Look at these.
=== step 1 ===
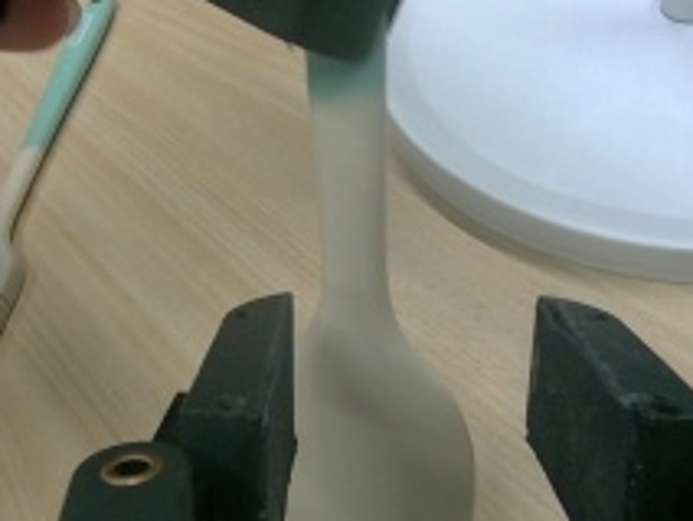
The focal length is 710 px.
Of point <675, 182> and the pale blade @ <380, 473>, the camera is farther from point <675, 182>.
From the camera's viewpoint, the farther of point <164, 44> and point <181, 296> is point <164, 44>.
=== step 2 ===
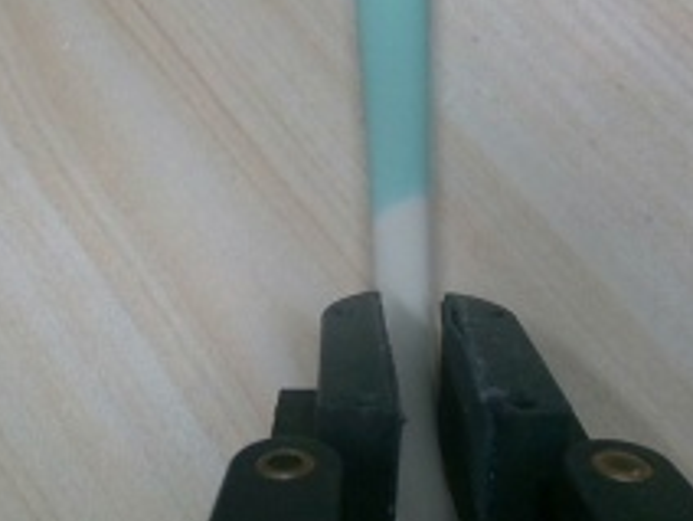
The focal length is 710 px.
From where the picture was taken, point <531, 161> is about 12 centimetres away.
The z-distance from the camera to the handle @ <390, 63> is 13 centimetres.
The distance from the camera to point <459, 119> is 12 centimetres.
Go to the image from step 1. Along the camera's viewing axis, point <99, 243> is 23 centimetres out.
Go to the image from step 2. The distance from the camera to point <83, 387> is 12 centimetres.
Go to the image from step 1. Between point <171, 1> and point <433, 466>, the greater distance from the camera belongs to point <171, 1>.
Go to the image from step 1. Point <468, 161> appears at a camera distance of 21 centimetres.
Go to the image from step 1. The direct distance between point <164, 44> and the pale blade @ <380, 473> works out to 23 centimetres.
